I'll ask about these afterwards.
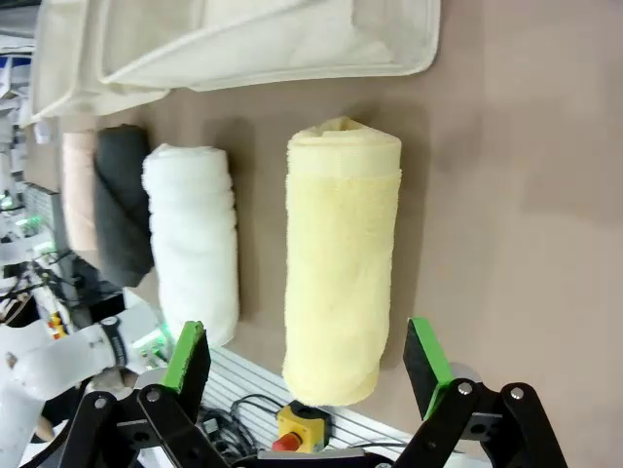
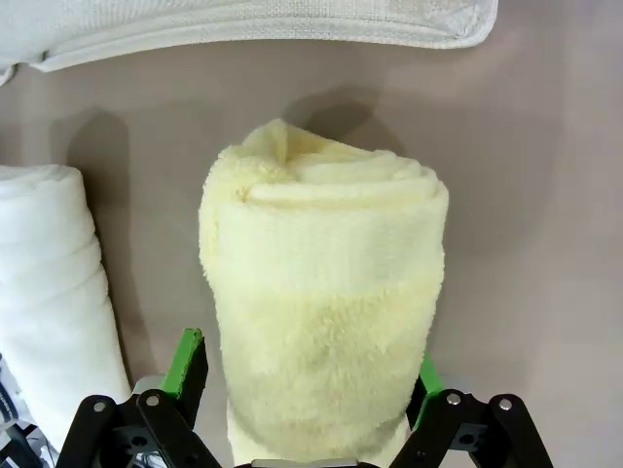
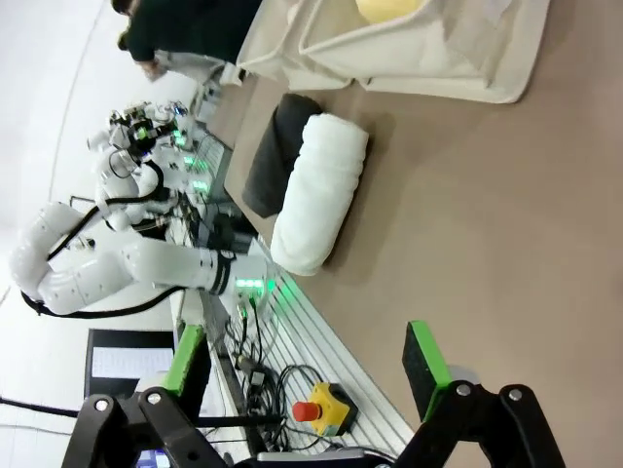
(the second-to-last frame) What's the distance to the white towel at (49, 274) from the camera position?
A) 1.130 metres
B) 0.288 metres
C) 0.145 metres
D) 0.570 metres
C

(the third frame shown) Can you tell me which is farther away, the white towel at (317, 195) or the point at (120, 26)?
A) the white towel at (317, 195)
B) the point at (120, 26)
B

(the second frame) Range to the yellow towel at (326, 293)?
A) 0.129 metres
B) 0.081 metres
B

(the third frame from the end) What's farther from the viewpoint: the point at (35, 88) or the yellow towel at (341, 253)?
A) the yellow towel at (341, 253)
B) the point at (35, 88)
B

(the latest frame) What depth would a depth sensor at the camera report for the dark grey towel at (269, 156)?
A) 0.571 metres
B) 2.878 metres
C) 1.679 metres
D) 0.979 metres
A

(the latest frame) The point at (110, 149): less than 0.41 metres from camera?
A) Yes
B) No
B

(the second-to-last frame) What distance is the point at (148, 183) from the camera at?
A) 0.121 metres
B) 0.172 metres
B

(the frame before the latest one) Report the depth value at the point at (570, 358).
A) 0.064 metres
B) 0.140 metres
B

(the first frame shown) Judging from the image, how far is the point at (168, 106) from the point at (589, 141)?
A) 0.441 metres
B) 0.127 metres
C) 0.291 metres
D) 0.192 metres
A

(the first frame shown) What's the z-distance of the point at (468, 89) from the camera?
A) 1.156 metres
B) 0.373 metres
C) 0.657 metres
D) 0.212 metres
D

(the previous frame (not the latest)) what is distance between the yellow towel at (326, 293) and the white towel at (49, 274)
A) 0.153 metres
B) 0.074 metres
A

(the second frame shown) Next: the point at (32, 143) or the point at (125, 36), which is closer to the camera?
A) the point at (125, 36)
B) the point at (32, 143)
A

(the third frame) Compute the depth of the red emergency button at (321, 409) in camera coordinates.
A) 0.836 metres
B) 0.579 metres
B

